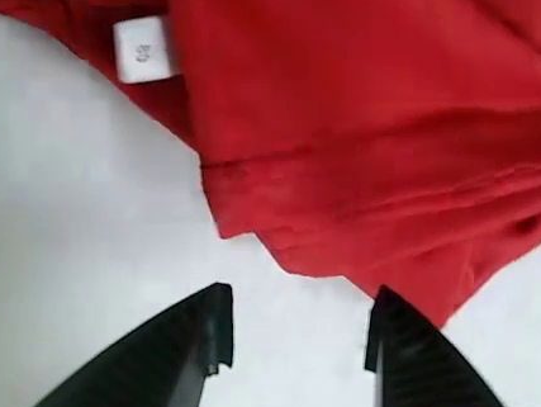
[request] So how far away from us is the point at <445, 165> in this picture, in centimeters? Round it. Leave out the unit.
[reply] 16
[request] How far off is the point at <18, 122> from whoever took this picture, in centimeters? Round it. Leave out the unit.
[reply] 16
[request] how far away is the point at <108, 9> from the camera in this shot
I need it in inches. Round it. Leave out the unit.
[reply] 6
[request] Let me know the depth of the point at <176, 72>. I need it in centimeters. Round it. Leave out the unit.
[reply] 14
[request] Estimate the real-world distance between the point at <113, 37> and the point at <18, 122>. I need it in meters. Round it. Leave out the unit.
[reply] 0.04
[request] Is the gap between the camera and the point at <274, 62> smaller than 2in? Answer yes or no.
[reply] No.
